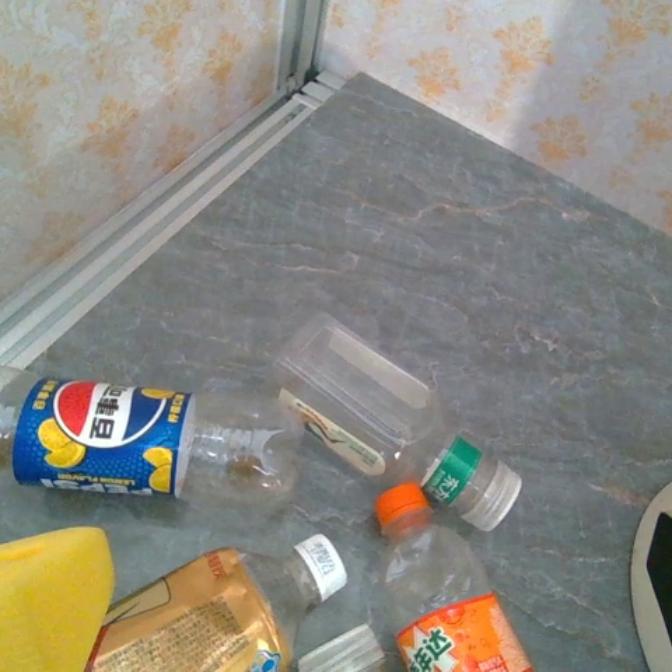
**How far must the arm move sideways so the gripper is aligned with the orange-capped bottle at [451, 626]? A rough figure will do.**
4 cm right

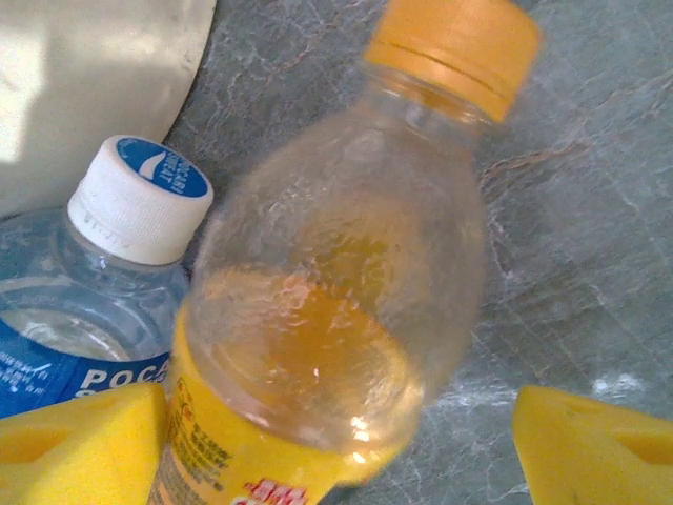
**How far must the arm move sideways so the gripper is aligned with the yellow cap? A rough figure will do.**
2 cm right

